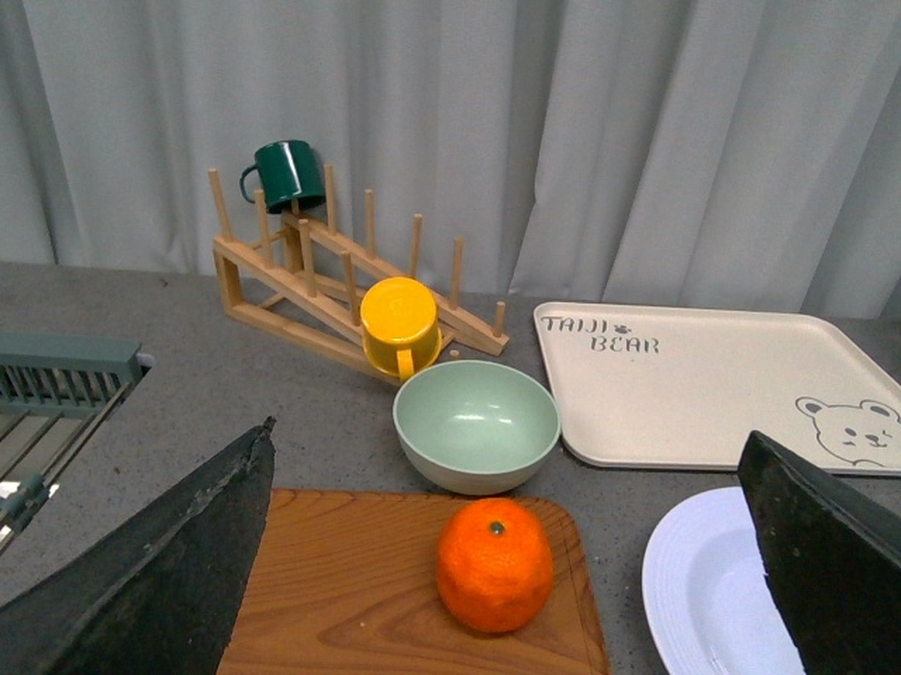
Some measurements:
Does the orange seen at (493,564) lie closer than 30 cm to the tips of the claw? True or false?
true
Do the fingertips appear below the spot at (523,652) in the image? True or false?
false
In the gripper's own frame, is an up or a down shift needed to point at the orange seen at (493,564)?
down
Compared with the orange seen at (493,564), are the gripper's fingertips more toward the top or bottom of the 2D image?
top
